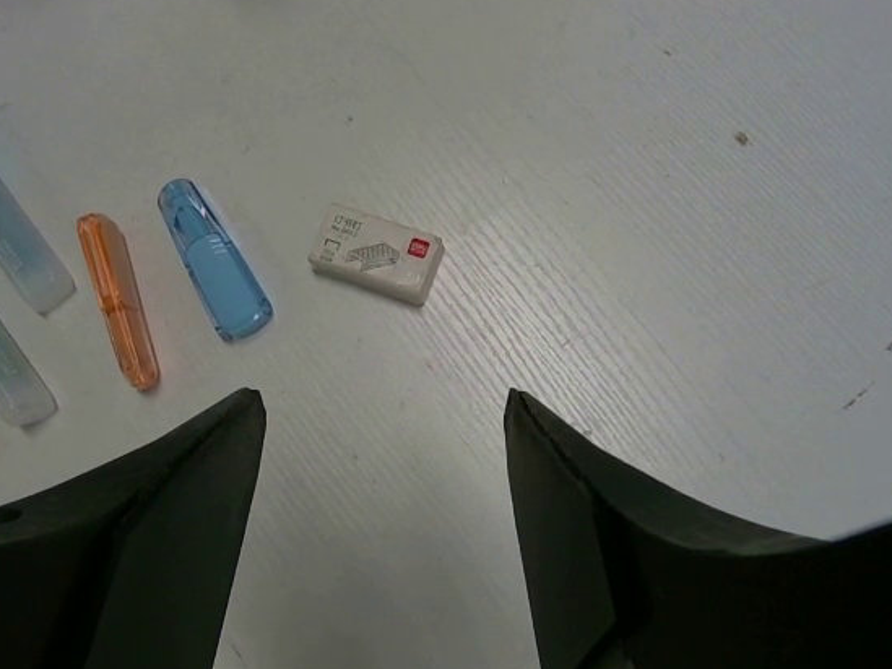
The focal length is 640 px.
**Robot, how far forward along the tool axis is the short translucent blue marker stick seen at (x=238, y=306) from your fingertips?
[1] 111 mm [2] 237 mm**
[1] 111 mm

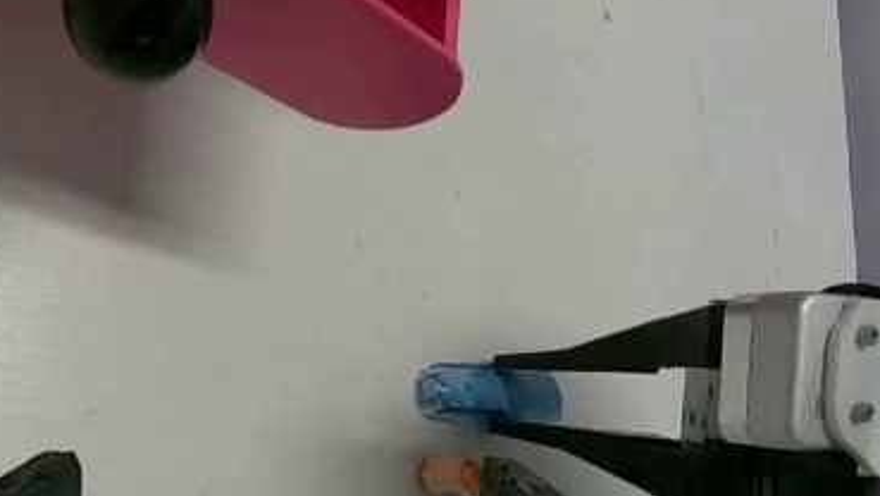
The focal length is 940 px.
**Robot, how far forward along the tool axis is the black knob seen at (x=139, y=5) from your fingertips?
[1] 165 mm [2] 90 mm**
[2] 90 mm

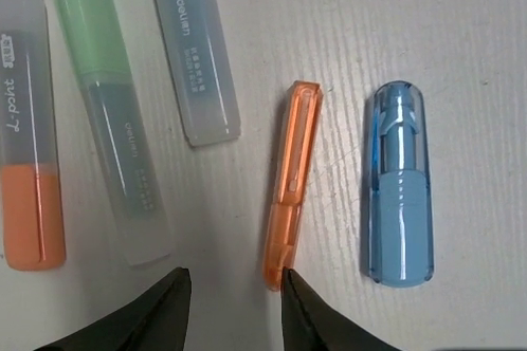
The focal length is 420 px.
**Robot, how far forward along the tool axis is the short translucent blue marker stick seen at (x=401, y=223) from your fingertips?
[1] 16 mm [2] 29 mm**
[2] 29 mm

